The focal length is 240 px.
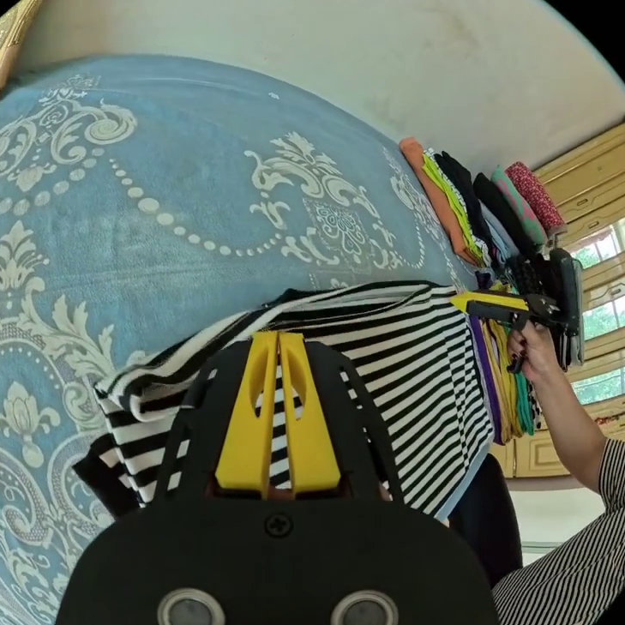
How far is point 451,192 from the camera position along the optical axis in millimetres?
656

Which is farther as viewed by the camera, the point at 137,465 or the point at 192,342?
the point at 192,342

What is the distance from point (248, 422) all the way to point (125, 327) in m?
0.150

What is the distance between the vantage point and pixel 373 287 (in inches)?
12.46

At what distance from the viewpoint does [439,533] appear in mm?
40

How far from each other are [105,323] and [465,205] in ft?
2.893

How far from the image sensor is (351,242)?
35.6cm

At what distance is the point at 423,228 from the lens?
57.3cm

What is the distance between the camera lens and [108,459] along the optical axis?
9.5 centimetres

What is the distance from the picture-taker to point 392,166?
24.51 inches

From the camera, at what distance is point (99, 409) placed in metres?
0.120

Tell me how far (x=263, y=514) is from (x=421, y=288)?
42.4 cm

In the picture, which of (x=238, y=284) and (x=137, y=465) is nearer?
(x=137, y=465)

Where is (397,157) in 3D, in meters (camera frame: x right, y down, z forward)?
(0.291, -0.514, 0.699)

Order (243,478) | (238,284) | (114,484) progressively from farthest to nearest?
(238,284) → (114,484) → (243,478)

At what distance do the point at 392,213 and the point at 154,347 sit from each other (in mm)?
498

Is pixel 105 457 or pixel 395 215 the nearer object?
pixel 105 457

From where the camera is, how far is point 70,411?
0.105m

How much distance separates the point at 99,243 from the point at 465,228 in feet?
2.697

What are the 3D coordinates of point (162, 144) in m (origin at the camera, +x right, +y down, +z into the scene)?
(-0.171, -0.213, 0.219)

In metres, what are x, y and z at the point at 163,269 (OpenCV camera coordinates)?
(-0.128, -0.041, 0.184)

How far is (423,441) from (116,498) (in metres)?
0.353

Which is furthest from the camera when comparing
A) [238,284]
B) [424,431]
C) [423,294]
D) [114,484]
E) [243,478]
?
[423,294]
